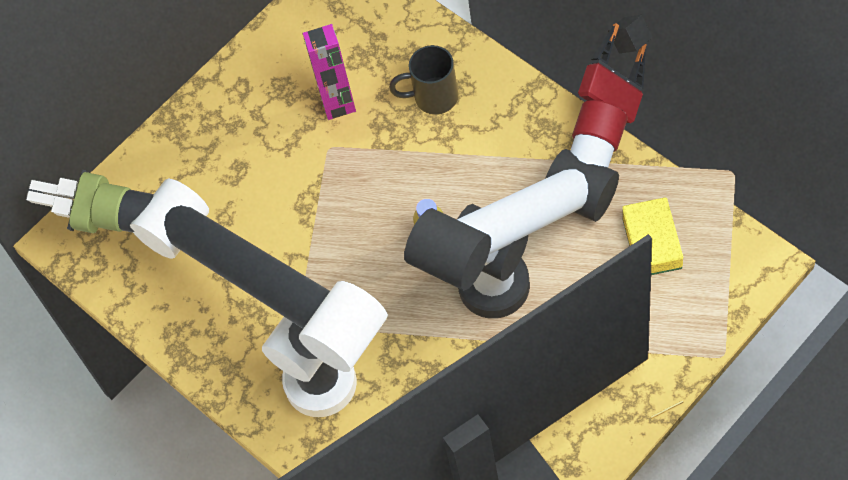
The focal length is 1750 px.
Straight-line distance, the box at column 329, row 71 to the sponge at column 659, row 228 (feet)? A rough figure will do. 2
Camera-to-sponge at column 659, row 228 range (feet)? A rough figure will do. 9
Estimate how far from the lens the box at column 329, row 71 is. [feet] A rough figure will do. 9
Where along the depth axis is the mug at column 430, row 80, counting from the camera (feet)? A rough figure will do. 9
